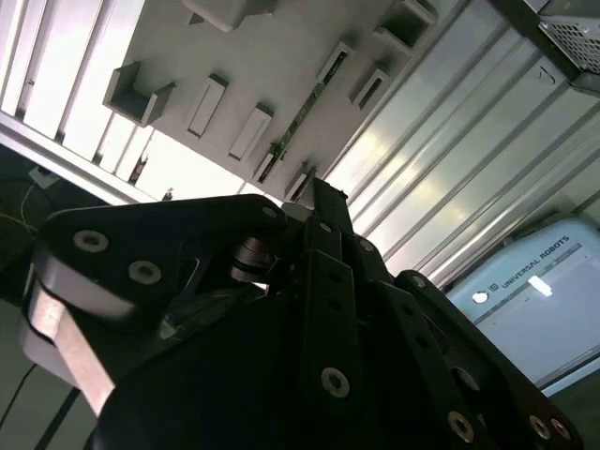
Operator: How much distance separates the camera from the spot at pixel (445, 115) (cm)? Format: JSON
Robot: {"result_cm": 34.0}
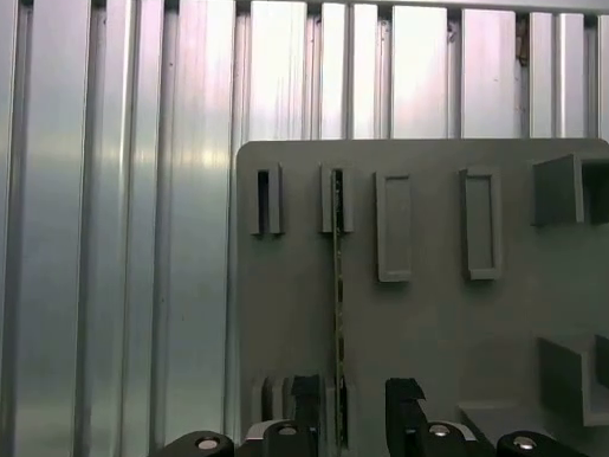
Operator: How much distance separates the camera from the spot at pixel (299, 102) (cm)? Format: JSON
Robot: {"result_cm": 25.7}
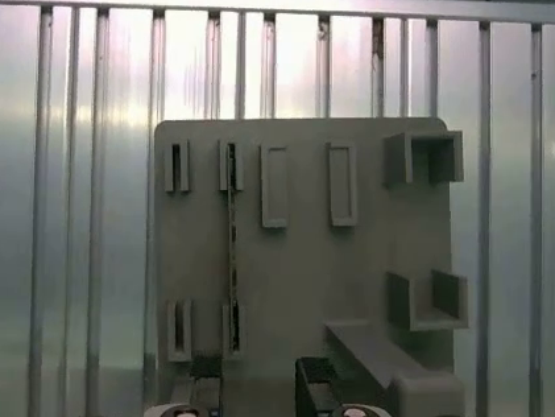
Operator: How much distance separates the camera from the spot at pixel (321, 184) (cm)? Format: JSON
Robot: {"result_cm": 36.7}
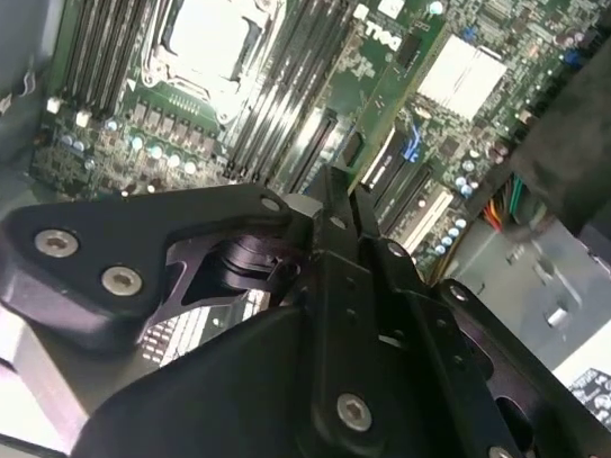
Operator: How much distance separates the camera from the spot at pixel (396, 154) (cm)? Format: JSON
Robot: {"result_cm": 32.1}
